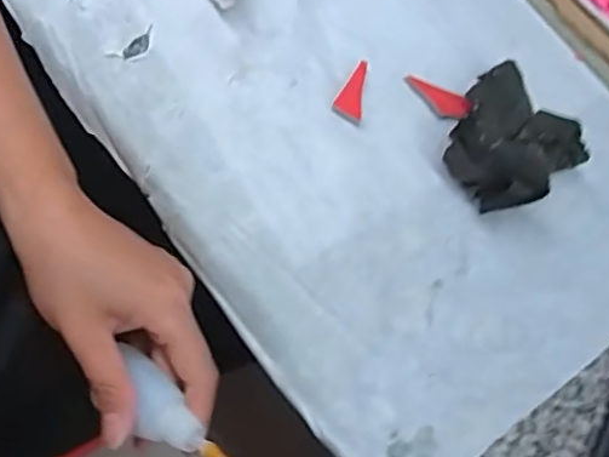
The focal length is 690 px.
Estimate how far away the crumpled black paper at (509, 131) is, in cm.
34.7
